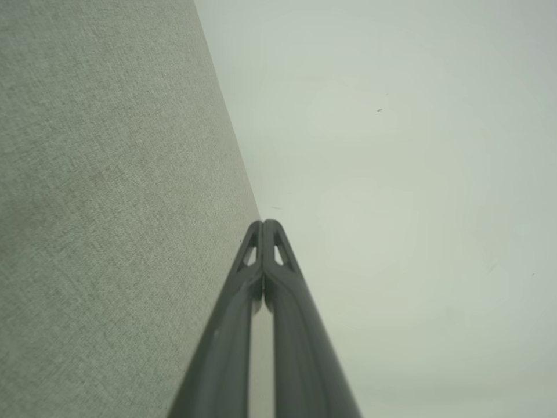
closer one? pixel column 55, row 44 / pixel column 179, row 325 pixel column 55, row 44
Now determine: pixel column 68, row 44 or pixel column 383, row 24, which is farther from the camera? pixel column 383, row 24
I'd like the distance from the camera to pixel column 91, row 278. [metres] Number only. 0.155
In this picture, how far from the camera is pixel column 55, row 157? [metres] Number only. 0.145
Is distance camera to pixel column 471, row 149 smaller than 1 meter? yes
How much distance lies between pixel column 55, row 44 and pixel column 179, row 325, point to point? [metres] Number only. 0.216
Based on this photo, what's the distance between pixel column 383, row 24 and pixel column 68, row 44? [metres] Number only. 0.453
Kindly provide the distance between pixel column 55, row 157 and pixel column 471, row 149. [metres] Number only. 0.576
